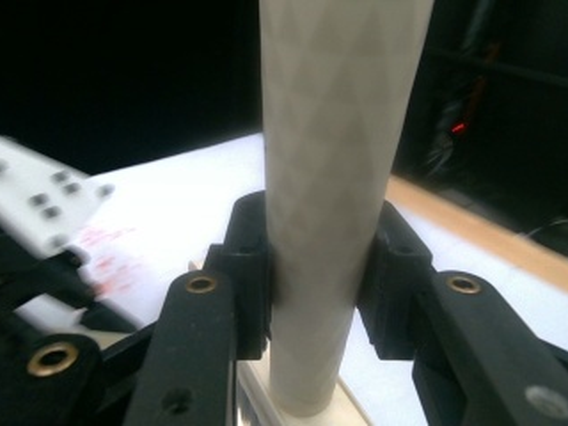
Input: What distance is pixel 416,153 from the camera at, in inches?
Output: Its depth is about 68.9 in.
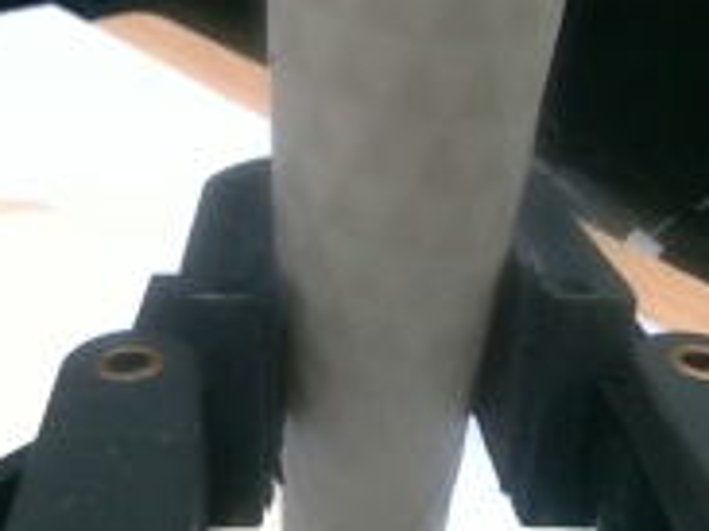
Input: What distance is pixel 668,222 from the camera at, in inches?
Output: Its depth is about 69.4 in.
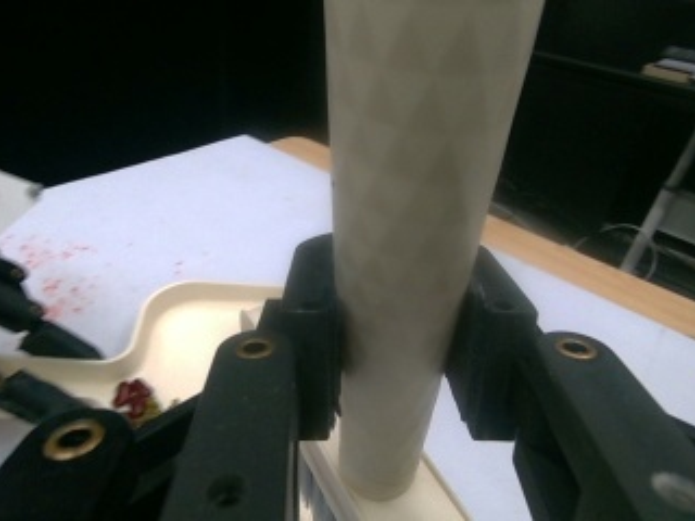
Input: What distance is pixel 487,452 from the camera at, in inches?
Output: Its depth is about 10.4 in.
